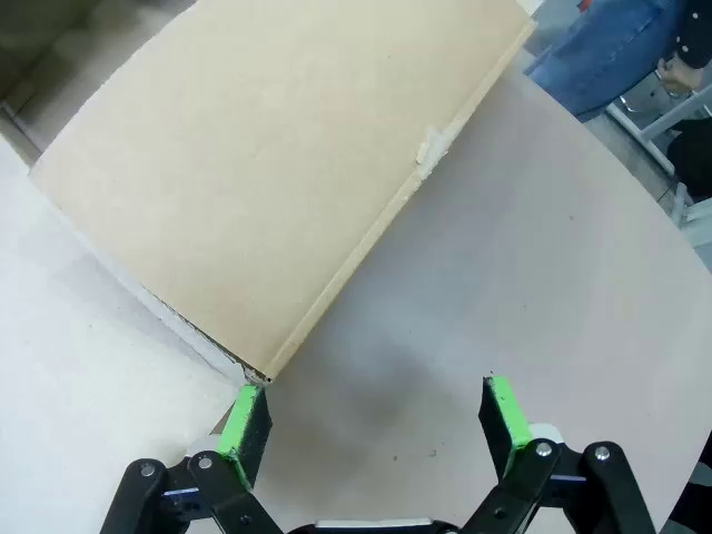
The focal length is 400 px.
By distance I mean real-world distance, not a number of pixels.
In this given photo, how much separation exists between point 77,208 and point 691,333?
487mm

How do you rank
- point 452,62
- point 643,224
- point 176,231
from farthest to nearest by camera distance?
point 643,224 > point 452,62 > point 176,231

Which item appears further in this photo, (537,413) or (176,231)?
(537,413)

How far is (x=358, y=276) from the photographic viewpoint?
0.270m

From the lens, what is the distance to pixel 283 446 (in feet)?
0.812

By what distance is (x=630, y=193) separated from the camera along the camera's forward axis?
31.4 centimetres

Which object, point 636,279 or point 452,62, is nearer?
point 452,62

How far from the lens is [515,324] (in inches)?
11.00

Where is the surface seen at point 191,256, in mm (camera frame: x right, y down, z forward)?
(-60, -8, 138)

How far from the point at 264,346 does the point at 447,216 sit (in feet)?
0.608

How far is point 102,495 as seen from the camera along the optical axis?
0.118 meters

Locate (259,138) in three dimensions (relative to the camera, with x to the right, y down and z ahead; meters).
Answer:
(-0.038, -0.054, 0.146)

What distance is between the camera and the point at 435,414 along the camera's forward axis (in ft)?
0.863

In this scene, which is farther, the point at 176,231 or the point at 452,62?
the point at 452,62

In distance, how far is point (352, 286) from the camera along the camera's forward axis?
26.9 centimetres

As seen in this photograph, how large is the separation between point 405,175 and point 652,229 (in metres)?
0.304

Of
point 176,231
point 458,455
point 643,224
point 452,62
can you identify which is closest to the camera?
point 176,231

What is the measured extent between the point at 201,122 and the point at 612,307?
1.075 feet

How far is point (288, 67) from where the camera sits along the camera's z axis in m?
0.149

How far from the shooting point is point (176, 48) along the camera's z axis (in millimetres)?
135

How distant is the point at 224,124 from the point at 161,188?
0.034m

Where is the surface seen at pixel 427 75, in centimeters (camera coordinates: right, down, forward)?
(3.3, -9.4, 16.8)

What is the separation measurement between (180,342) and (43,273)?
0.076 metres
